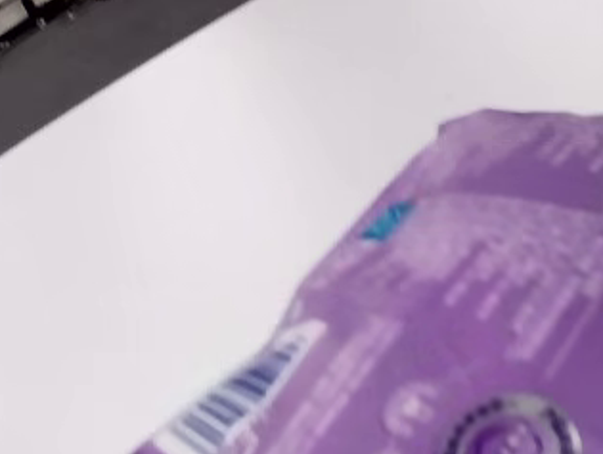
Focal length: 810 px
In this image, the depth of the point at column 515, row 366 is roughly 5 inches.
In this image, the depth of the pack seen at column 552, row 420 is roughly 4 inches.
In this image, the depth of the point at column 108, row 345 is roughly 13 inches.
